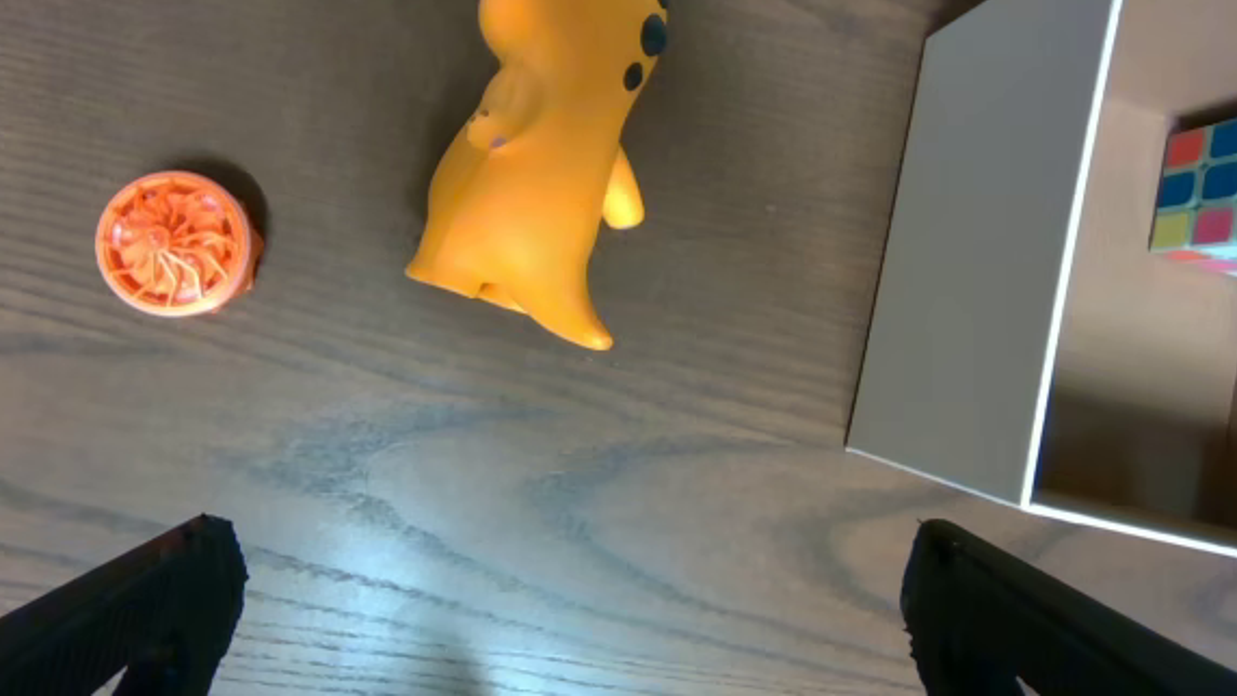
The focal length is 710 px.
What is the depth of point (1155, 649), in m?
0.060
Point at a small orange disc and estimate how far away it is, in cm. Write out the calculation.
Position in the image: (180, 245)
Edges: (111, 288), (239, 203)
Span in pixels = √((239 - 111)² + (288 - 203)²) = 154 px
True span ≈ 5.3 cm
Depth = focal length × true span / span in pixels = 710 × 5.3 / 154 = 24.4 cm
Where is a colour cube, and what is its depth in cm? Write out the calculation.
Position in the image: (1199, 234)
Edges: (1200, 128), (1200, 266)
Span in pixels = 266 - 128 = 138 px
True span ≈ 6.1 cm
Depth = focal length × true span / span in pixels = 710 × 6.1 / 138 = 31.4 cm
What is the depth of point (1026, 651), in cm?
7.0
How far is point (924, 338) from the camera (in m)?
0.262
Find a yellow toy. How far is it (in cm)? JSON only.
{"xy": [530, 178], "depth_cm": 22.1}
